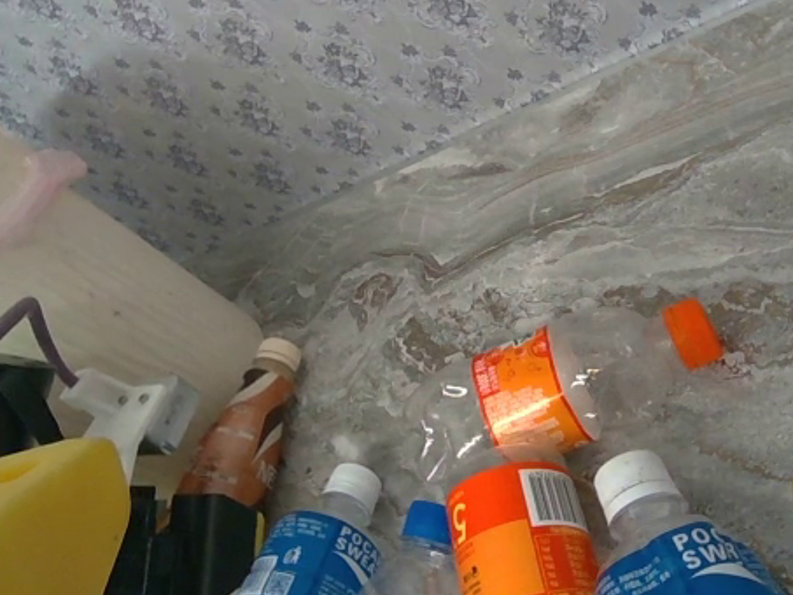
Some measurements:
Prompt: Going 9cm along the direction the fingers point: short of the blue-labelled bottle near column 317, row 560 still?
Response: Yes.

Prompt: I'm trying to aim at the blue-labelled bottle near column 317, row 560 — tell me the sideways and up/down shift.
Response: About 6.6cm to the left and 22.3cm down.

